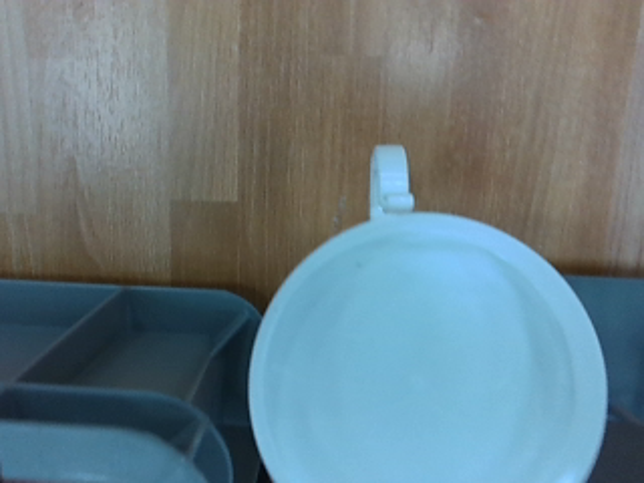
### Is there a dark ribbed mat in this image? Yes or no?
No

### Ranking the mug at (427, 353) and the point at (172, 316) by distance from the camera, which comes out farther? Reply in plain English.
That would be the point at (172, 316).

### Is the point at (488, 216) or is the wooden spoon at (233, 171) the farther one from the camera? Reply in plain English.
There isn't a wooden spoon in this view.

